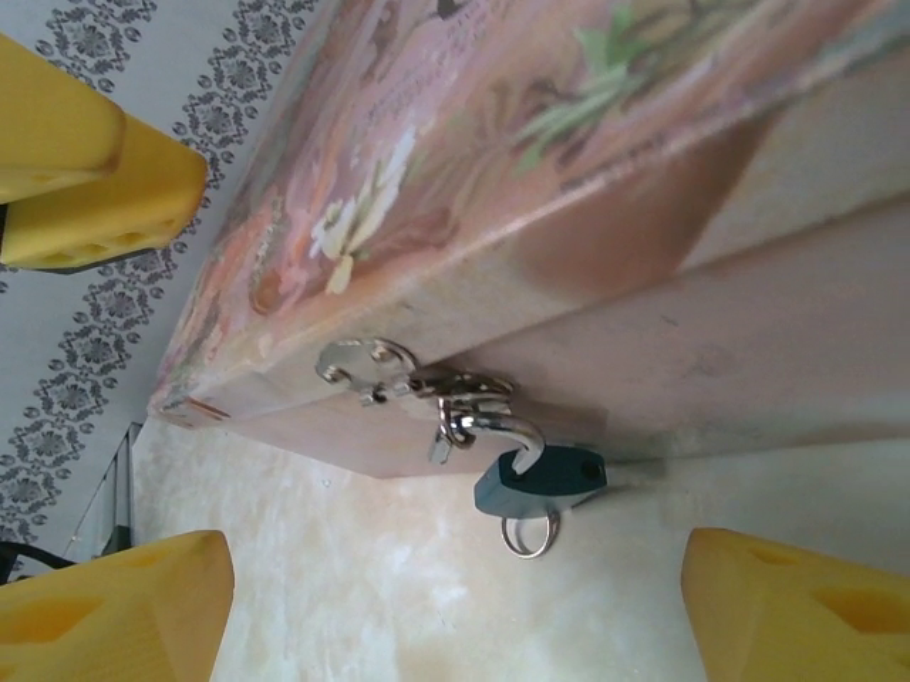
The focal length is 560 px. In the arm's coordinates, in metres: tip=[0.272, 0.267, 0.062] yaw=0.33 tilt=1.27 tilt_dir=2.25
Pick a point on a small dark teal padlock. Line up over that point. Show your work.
Small dark teal padlock: pixel (539, 480)
Where the gripper would land: (635, 606)
Offset right in the picture: about -0.002 m
Offset up in the picture: about 0.022 m
Picture right, in the arm's axes = (cos(yaw), sin(yaw)) = (cos(0.33), sin(0.33)) = (0.946, 0.324)
Picture up, in the arm's axes = (-sin(yaw), cos(yaw)) = (-0.324, 0.946)
Move = offset right * picture right + offset up * picture up = -0.002 * (0.946, 0.324) + 0.022 * (-0.324, 0.946) = (-0.009, 0.020) m
New position = tip + move = (0.272, 0.267) + (-0.009, 0.020) = (0.263, 0.287) m
Distance to move = sqrt((-0.009)^2 + 0.020^2) = 0.022 m
Lined up to begin with (within 0.02 m)? 0.022 >= 0.02, so no
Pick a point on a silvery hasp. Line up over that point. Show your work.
Silvery hasp: pixel (413, 381)
Where the gripper would land: (635, 606)
Offset right in the picture: about 0.009 m (measured in the arm's xy plane; from this camera angle, the point appears left of the landing spot)
Offset up in the picture: about 0.022 m
Picture right, in the arm's axes = (cos(yaw), sin(yaw)) = (cos(0.33), sin(0.33)) = (0.946, 0.324)
Picture up, in the arm's axes = (-sin(yaw), cos(yaw)) = (-0.324, 0.946)
Move = offset right * picture right + offset up * picture up = 0.009 * (0.946, 0.324) + 0.022 * (-0.324, 0.946) = (0.001, 0.024) m
New position = tip + move = (0.272, 0.267) + (0.001, 0.024) = (0.273, 0.291) m
Distance to move = sqrt(0.001^2 + 0.024^2) = 0.024 m
Lined up to begin with (within 0.02 m)? 0.024 >= 0.02, so no
